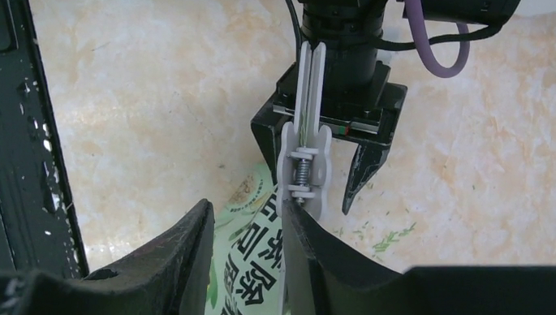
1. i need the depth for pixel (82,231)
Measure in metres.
About 0.374 m.
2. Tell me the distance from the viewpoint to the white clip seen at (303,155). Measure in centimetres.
About 18.9 cm.
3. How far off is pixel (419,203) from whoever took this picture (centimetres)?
47.0 cm or so.
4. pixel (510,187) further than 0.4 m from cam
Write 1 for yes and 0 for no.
1
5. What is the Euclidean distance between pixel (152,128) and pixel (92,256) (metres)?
I get 0.159 m.
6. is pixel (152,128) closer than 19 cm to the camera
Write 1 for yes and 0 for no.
0
